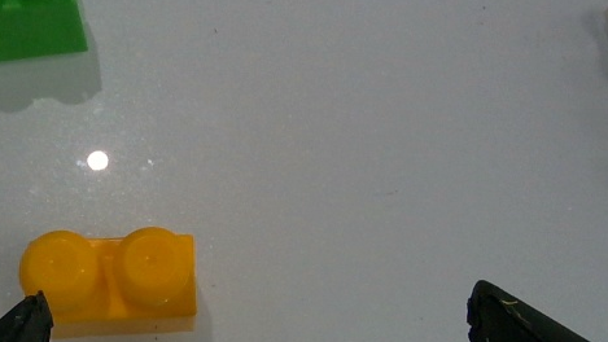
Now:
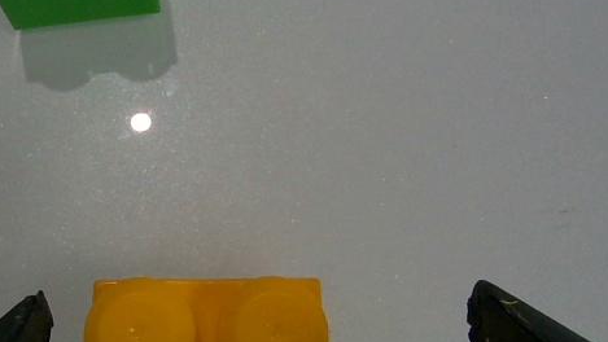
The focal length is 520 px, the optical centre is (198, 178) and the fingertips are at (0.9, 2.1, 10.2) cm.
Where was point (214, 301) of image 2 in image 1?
[114, 250]
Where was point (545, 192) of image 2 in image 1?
[378, 180]
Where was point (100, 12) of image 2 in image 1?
[40, 51]
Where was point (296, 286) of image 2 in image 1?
[173, 237]
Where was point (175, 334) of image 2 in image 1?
[82, 266]
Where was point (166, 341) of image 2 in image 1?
[75, 269]
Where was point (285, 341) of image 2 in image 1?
[158, 267]
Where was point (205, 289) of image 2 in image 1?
[110, 244]
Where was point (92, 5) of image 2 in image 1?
[32, 46]
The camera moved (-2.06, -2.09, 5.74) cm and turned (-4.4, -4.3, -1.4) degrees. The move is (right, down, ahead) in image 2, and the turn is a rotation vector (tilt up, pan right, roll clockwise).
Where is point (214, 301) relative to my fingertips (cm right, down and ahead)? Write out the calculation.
Same point in image 1: (114, 250)
Lens distortion: small
Without the rotation = (114, 250) rotated by (4.4, 4.3, 1.4) degrees = (153, 208)
Disparity in y = 208 − 301 = -93 px
Pixels from centre = 208 − 178 = 30 px
Depth = (focal length × move down − pixels from centre × move ahead) ÷ disparity = (520 × (-2.09) − 30 × 5.74) ÷ (-93) = (-1086.8 − 172.2) ÷ (-93) = -1259 ÷ (-93) = 13.5 cm
Right of the camera = (x − centre x) × depth ÷ focal length = (214 − 198) × 13.5 ÷ 520 = 0.4 cm
Down from the camera = (y − centre y) × depth ÷ focal length = (301 − 178) × 13.5 ÷ 520 = 3.2 cm
From the fingertips = (right, down, depth) − fingertips = (0.4, 3.2, 13.5) − (0.9, 2.1, 10.2) = (-0.5, 1.1, 3.3) cm
Between the fingers? no
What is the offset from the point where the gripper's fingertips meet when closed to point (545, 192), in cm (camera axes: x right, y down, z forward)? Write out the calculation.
Same point in image 1: (378, 180)
Lens distortion: small
Without the rotation = (378, 180) rotated by (4.4, 4.3, 1.4) degrees = (424, 144)
Disparity in x = 424 − 545 = -121 px
Pixels from centre = 424 − 198 = 226 px
Depth = (focal length × move right − pixels from centre × move ahead) ÷ disparity = (520 × (-2.06) − 226 × 5.74) ÷ (-121) = (-1071.2 − 1297.24) ÷ (-121) = -2368.44 ÷ (-121) = 19.6 cm
Right of the camera ≈ 13.3 cm
Down from the camera ≈ 0.5 cm
From the fingertips = (right, down, depth) − fingertips = (13.3, 0.5, 19.6) − (0.9, 2.1, 10.2) = (12.4, -1.6, 9.4) cm
Between the fingers? no
